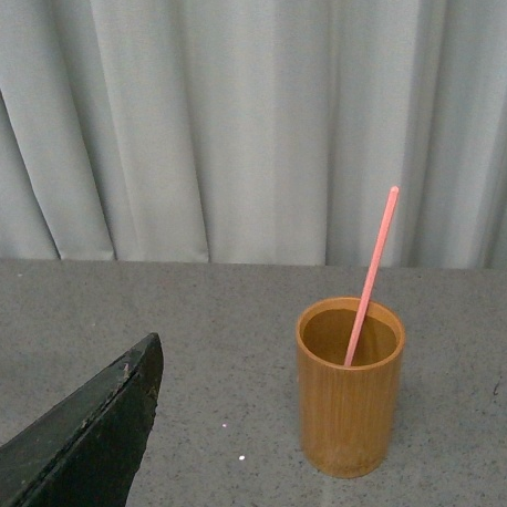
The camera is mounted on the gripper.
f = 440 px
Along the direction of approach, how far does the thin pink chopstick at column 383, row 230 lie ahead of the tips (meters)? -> 0.23 meters
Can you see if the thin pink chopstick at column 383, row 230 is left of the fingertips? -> No
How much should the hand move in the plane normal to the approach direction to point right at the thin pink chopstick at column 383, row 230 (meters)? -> 0.06 meters right, then 0.10 meters down
